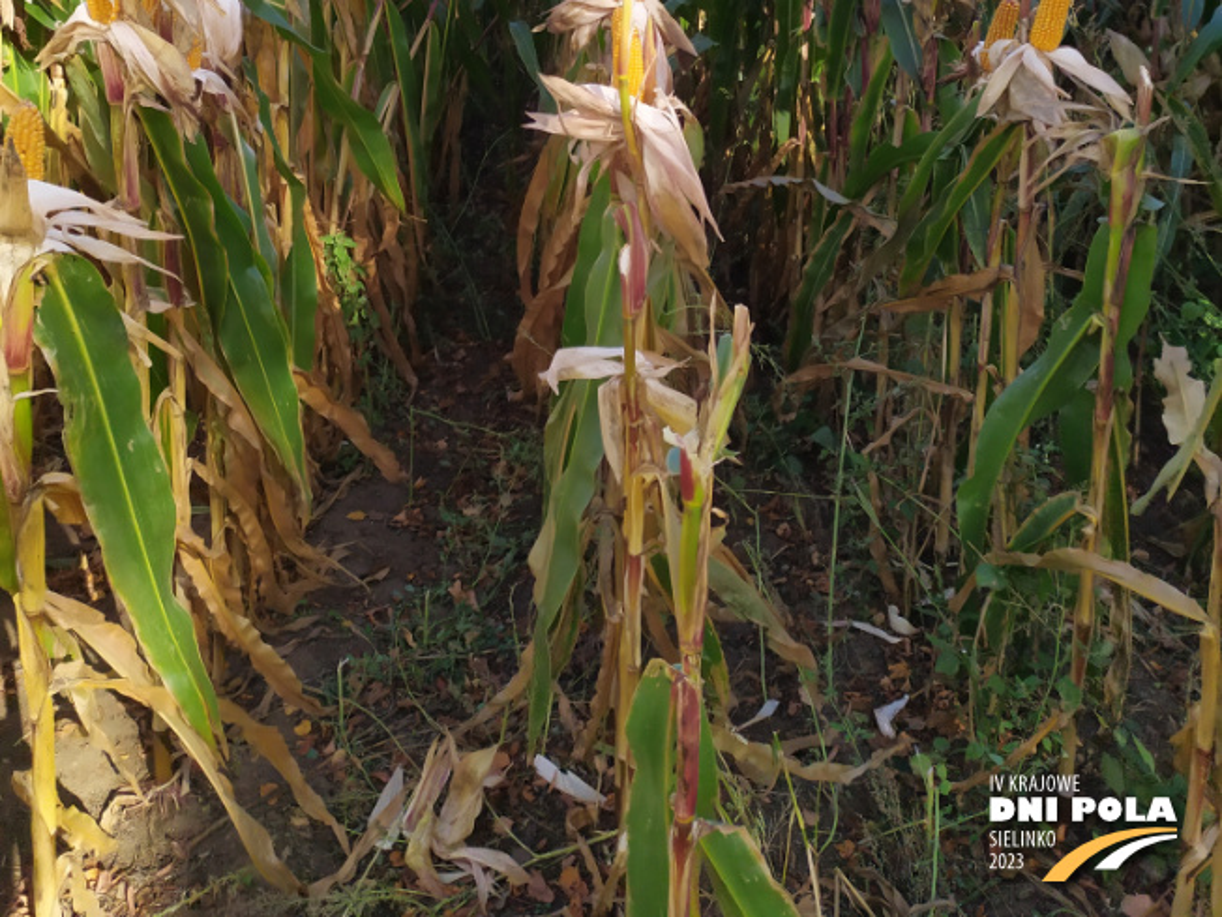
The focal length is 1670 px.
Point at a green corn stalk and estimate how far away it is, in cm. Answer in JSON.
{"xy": [1106, 381], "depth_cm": 223.5}
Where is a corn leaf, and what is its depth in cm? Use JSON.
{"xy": [572, 449], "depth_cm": 219.7}
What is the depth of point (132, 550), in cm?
205.1
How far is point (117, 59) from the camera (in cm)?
214.6
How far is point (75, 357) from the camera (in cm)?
199.5
